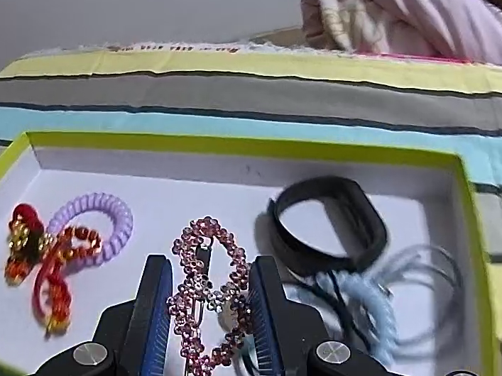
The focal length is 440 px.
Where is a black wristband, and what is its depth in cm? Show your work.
Position in the image: (302, 259)
Opposite edges: (269, 231), (382, 220)
Size in pixels = √((382 − 269)² + (231 − 220)²) = 114 px
Actual size ≈ 5.5 cm
Depth = focal length × actual size ÷ size in pixels = 440 × 5.5 ÷ 114 = 21.2 cm
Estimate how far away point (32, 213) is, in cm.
24.0
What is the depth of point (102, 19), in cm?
124.4
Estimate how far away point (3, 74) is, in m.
0.450
